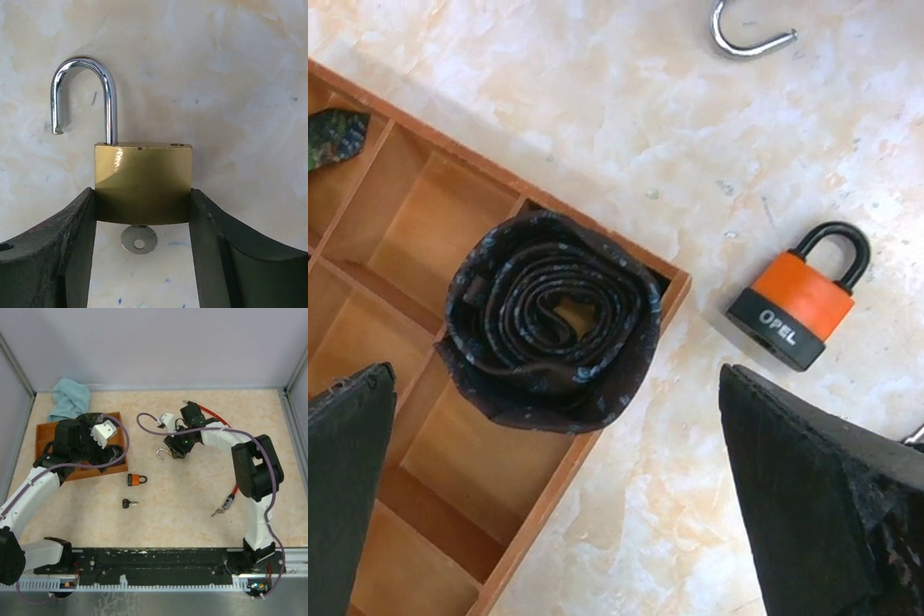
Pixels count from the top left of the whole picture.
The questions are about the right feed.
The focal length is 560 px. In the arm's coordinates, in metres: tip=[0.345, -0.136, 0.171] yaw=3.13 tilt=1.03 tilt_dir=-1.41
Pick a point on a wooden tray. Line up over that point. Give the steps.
Wooden tray: at (439, 218)
Spot straight below the gripper: (615, 380)
Gap right in the picture ≈ -0.112 m
Gap up in the picture ≈ 0.095 m
Picture right, in the arm's axes = (cos(yaw), sin(yaw)) = (cos(3.13), sin(3.13)) = (-1.000, 0.012)
Picture up, in the arm's axes = (-sin(yaw), cos(yaw)) = (-0.012, -1.000)
Move = gap right × picture right + gap up × picture up = -0.112 × (-1.000, 0.012) + 0.095 × (-0.012, -1.000) = (0.111, -0.096) m
Target = tip + move = (0.345, -0.136) + (0.111, -0.096) = (0.456, -0.232) m
Length of the move = √(0.111² + (-0.096)²) = 0.147 m
Lined up to begin with (within 0.02 m)? 0.147 ≥ 0.02, so no
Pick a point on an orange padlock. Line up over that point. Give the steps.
Orange padlock: at (798, 301)
Spot straight below the gripper: (615, 380)
Gap right in the picture ≈ 0.080 m
Gap up in the picture ≈ 0.037 m
Picture right, in the arm's axes = (cos(yaw), sin(yaw)) = (cos(3.13), sin(3.13)) = (-1.000, 0.012)
Picture up, in the arm's axes = (-sin(yaw), cos(yaw)) = (-0.012, -1.000)
Move = gap right × picture right + gap up × picture up = 0.080 × (-1.000, 0.012) + 0.037 × (-0.012, -1.000) = (-0.080, -0.036) m
Target = tip + move = (0.345, -0.136) + (-0.080, -0.036) = (0.265, -0.172) m
Length of the move = √((-0.080)² + (-0.036)²) = 0.088 m
Lined up to begin with (within 0.02 m)? 0.088 ≥ 0.02, so no
